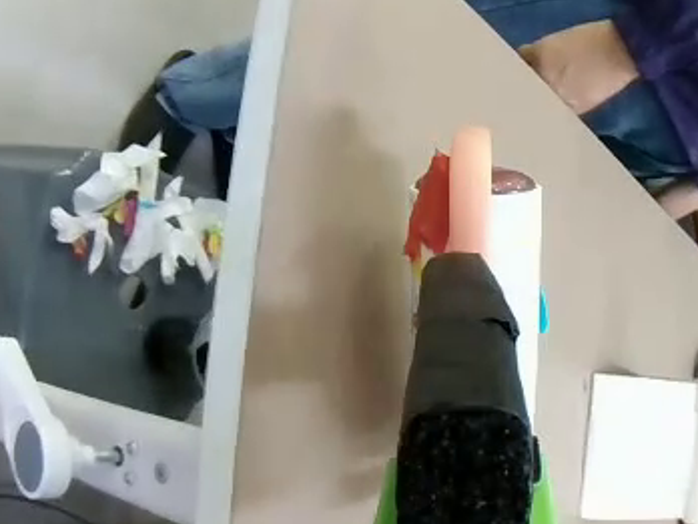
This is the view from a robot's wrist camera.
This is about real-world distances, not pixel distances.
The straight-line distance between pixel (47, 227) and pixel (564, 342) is 19.1 inches.
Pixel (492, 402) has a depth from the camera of 4.2 inches.
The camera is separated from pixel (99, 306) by 27.9 inches.
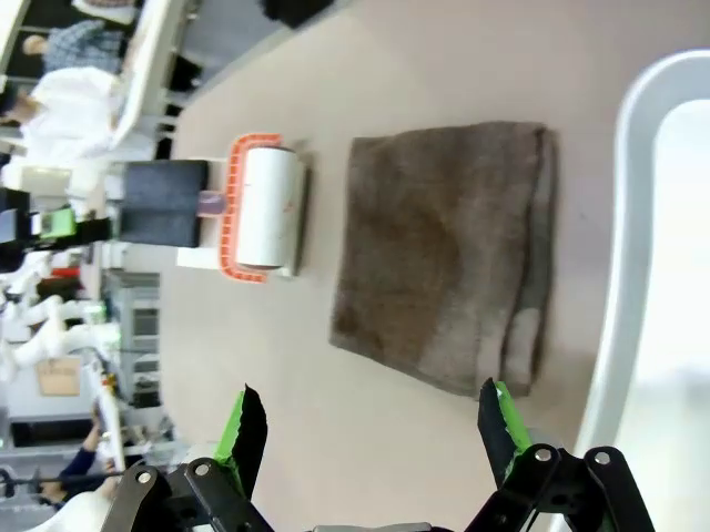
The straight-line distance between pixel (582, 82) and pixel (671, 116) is 2.2 inches.
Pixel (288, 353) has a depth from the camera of 15.2 inches.
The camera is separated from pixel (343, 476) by 12.8 inches.
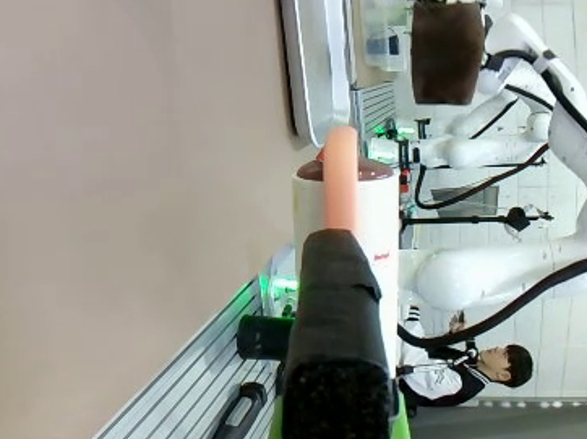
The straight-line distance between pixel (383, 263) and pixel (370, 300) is 3.9 inches.
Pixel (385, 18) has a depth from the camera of 91.9 inches.
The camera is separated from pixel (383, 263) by 8.7 inches.
